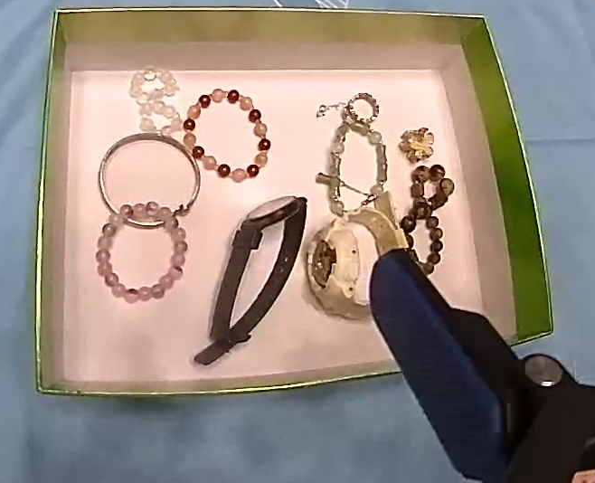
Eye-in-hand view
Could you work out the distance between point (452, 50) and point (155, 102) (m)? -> 0.213 m
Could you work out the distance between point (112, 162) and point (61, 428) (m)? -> 0.168 m
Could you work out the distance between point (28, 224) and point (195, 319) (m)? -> 0.116 m
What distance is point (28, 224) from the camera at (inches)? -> 12.1 in
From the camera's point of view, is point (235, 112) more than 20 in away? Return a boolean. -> False
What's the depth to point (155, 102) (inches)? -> 13.4 in
